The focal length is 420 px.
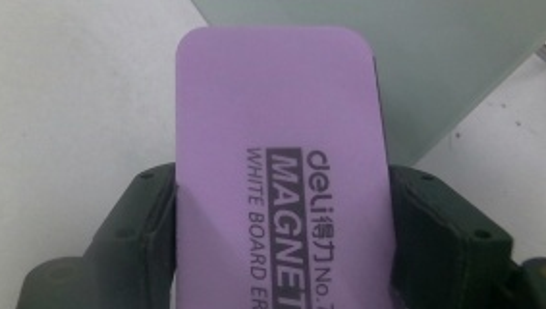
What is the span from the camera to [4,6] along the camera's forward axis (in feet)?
0.668

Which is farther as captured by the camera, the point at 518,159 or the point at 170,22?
the point at 170,22

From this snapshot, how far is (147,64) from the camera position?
193 millimetres

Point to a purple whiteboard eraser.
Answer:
(290,219)

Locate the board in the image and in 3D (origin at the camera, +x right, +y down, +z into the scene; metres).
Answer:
(413, 26), at (0.042, -0.038, 0.130)

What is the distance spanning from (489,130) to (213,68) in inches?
5.93

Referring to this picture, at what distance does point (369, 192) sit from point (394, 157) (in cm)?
6.3

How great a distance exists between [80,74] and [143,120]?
0.040 m

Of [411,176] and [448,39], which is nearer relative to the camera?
[411,176]

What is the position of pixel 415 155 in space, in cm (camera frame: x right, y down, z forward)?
(4.5, 0.0, 13.7)

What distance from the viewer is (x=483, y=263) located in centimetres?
6.7

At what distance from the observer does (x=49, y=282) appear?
6.0 centimetres

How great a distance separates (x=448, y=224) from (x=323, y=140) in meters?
0.029

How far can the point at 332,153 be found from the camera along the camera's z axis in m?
0.086

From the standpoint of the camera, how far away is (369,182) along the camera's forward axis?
0.279ft

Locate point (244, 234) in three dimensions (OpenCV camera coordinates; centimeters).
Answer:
(-0.6, 1.5, 8.0)

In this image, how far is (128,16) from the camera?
0.208 m

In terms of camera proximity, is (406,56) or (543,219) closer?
(406,56)

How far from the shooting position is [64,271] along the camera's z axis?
62 mm
